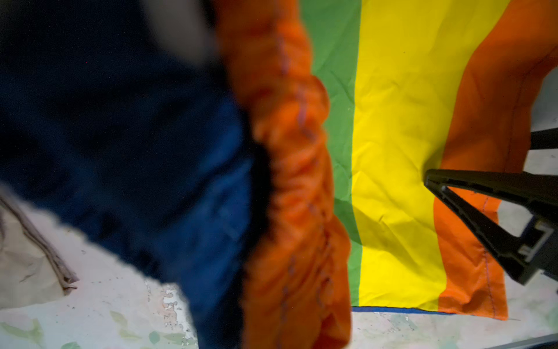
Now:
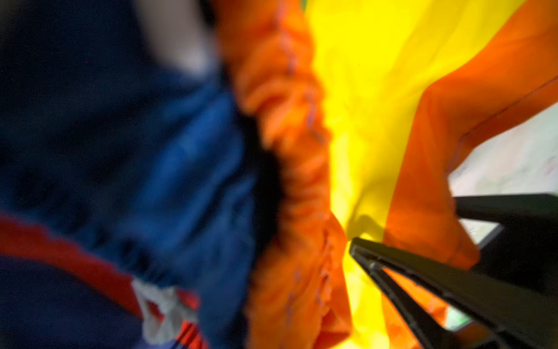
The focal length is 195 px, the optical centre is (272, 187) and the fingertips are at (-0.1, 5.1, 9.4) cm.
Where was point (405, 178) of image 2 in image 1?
[456, 130]
